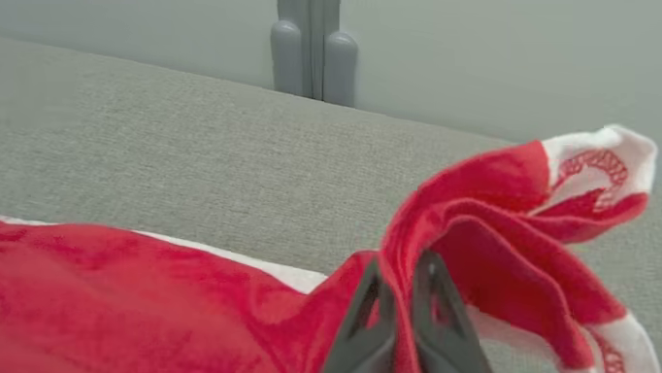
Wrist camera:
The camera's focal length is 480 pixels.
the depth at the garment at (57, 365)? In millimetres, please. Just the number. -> 182
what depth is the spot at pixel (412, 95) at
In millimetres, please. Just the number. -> 634
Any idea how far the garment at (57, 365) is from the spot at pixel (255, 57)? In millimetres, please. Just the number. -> 533
